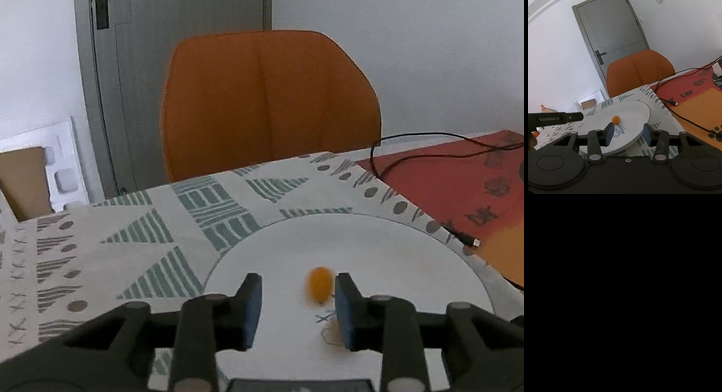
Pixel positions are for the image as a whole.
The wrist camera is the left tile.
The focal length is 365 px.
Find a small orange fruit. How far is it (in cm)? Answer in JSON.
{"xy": [319, 284], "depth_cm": 28.0}
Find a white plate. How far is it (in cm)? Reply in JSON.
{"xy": [377, 241], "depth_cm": 31.9}
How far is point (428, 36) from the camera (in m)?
0.905
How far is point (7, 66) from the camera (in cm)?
106.3
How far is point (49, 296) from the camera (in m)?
0.262
